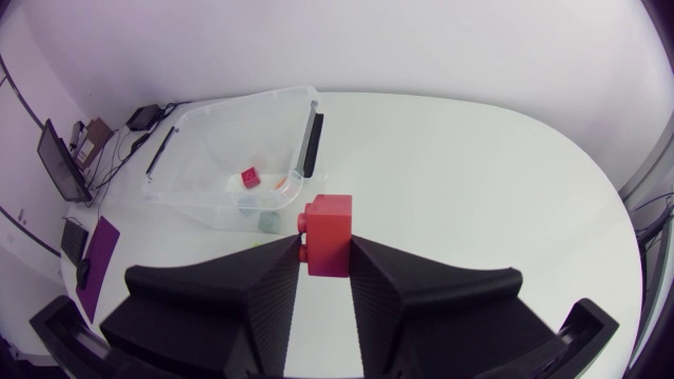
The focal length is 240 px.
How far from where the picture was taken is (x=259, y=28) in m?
0.497

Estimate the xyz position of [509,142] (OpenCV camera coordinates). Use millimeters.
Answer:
(379, -72, 392)

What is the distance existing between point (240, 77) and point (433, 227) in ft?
2.167

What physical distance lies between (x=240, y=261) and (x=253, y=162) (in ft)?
1.433

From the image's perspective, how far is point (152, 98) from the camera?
0.872 meters

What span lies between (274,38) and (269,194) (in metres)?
0.464

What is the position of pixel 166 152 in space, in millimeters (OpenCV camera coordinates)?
(-284, -45, 354)

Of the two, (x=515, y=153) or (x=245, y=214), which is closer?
(x=245, y=214)

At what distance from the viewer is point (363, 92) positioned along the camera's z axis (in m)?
0.588

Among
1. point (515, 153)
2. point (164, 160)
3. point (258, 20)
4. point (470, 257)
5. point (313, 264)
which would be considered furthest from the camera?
point (258, 20)

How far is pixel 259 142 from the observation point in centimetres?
42.6

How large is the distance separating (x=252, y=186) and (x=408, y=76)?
0.431m

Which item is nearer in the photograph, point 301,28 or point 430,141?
point 430,141

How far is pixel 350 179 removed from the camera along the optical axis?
436 millimetres

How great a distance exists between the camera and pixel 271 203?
0.236 metres

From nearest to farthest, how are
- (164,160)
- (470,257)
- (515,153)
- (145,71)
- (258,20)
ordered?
(470,257), (164,160), (515,153), (258,20), (145,71)

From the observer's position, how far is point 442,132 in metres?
0.447

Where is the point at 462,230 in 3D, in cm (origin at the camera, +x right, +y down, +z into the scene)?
(21.5, 8.4, 33.1)

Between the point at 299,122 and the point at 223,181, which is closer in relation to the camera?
the point at 299,122

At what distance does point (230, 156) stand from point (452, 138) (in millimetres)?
457

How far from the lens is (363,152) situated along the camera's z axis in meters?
0.465

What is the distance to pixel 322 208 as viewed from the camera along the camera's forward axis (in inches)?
4.14

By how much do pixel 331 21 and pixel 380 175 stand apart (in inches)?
13.70
